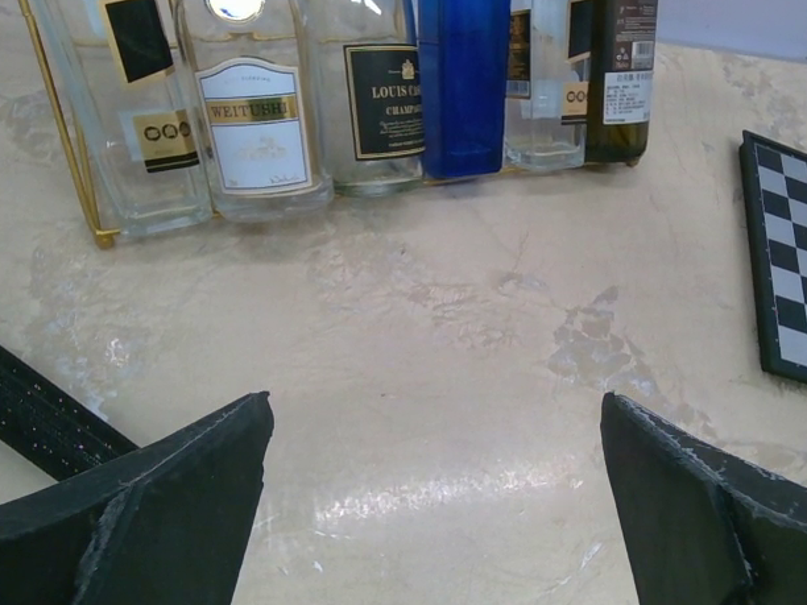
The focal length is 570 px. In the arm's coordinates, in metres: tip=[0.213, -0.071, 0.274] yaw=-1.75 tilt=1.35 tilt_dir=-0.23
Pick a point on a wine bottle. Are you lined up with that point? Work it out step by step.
Wine bottle: pixel (102, 28)
Where the gripper would land if lowered vertically: (342, 533)
Gap right in the picture ≈ -0.184 m
Gap up in the picture ≈ 0.260 m
Picture right, in the arm's axes = (cos(yaw), sin(yaw)) = (cos(-1.75), sin(-1.75)) = (-0.178, -0.984)
Picture up, in the arm's axes = (-sin(yaw), cos(yaw)) = (0.984, -0.178)
Move = gap right · picture right + gap up · picture up = -0.184 · (-0.178, -0.984) + 0.260 · (0.984, -0.178) = (0.289, 0.135) m
New position = tip + move = (0.213, -0.071) + (0.289, 0.135) = (0.502, 0.064) m
Distance to move = √(0.289² + 0.135²) = 0.319 m
Lined up (within 0.02 m)? 0.319 ≥ 0.02, so no
